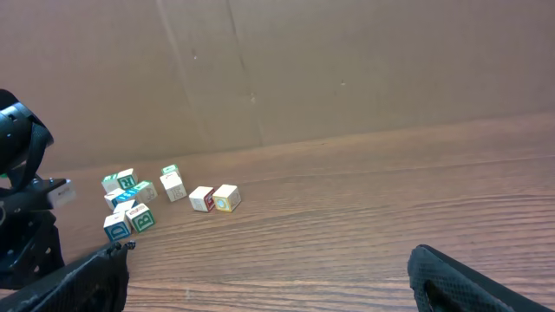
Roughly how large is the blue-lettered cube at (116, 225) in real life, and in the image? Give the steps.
Physical span ≈ 4.0 cm
Edges: (113, 214), (120, 238)
Span in the image = √((120 - 113)² + (238 - 214)²) = 25 px
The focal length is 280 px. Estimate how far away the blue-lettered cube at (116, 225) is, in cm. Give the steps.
Depth = focal length · physical span / span in the image = 280 · 4.0 / 25 = 44.8 cm
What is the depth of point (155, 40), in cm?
58.3
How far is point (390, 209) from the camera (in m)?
0.37
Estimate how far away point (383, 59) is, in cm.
53.3
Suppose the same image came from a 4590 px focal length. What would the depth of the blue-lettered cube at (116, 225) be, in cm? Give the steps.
Depth = focal length · physical span / span in the image = 4590 · 4.0 / 25 = 734.4 cm
